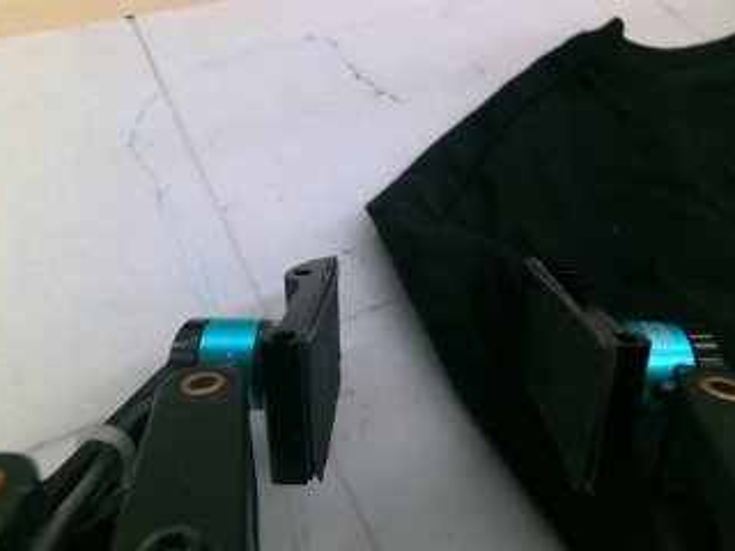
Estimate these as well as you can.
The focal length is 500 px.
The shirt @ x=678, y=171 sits 5 inches from the camera.
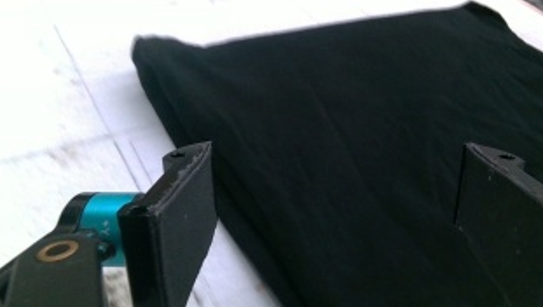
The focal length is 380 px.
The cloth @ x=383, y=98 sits 10 inches from the camera.
